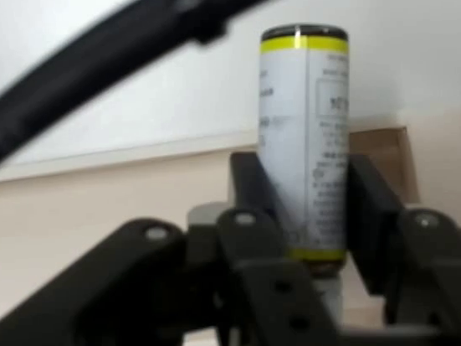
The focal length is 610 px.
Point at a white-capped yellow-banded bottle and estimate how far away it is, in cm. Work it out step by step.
Location: (302, 149)
Endpoints: (258, 150), (348, 150)
Size in pixels = 348 - 258 = 90 px
True size ≈ 2.3 cm
Depth = focal length × true size / size in pixels = 610 × 2.3 / 90 = 15.6 cm
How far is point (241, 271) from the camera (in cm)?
10.2
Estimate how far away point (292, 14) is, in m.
0.280
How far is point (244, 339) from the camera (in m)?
0.098
